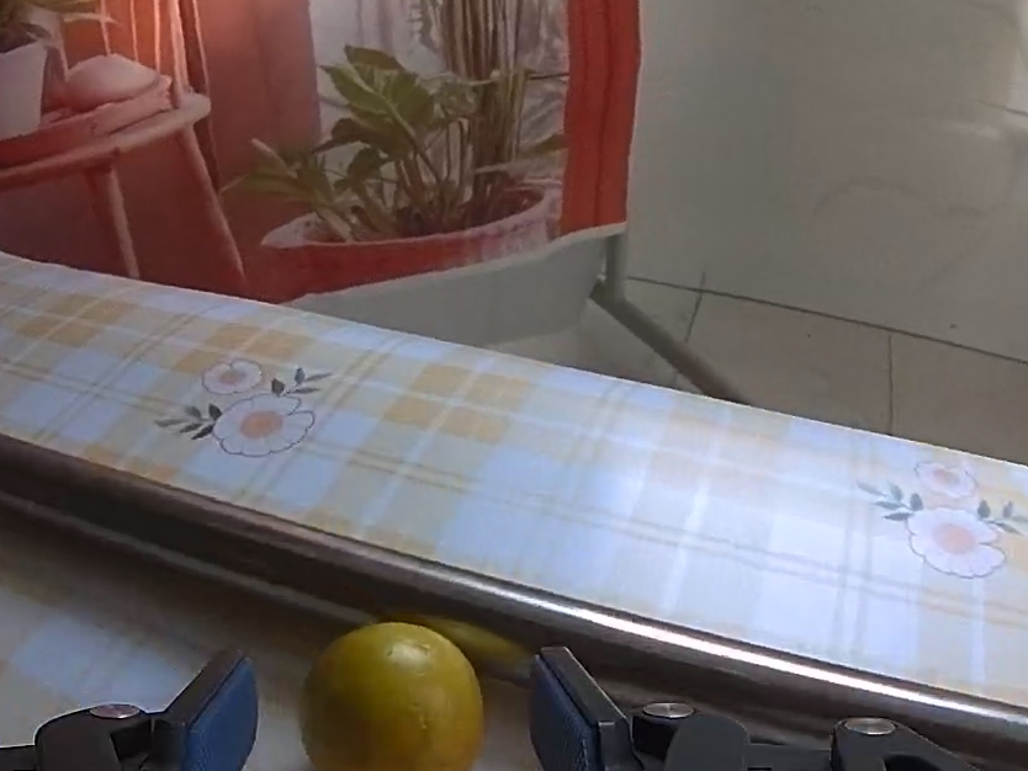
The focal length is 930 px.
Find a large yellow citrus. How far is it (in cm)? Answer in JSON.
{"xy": [390, 712], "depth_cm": 21.5}
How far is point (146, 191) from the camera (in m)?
0.877
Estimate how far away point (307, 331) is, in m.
0.428
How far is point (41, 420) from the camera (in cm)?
38.3
